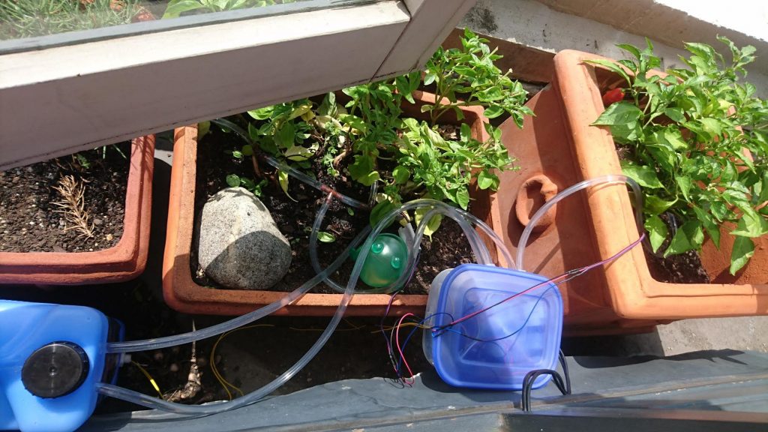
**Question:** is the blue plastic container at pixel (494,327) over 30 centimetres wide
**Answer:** no

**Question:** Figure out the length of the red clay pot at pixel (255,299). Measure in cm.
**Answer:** 35.1

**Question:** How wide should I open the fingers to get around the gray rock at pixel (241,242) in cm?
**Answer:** 11.6

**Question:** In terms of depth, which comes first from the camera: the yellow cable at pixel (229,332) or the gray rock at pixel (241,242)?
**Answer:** gray rock

